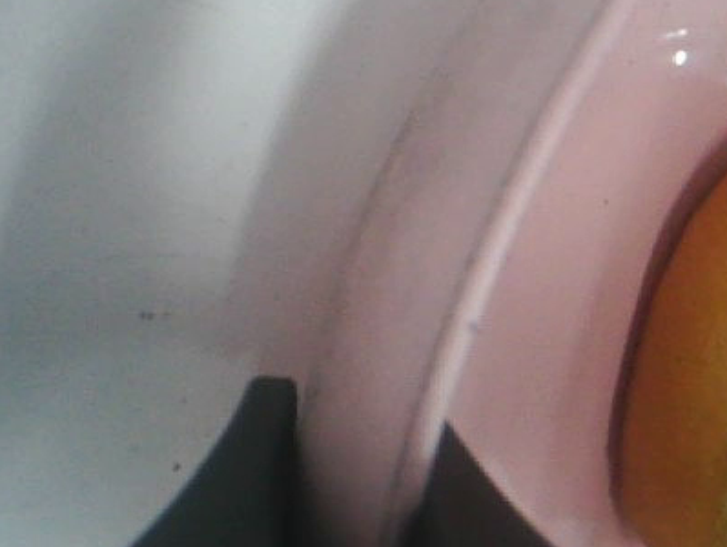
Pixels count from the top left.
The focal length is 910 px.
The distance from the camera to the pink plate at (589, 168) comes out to 0.139 metres.
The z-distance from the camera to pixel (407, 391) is 0.087 metres.
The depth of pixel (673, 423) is 0.159 metres.
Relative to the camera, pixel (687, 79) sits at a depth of 0.150 metres.
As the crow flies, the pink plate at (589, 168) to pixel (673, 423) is 0.049 metres.
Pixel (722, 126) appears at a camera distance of 0.161 metres.
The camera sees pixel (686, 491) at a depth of 0.158 metres.
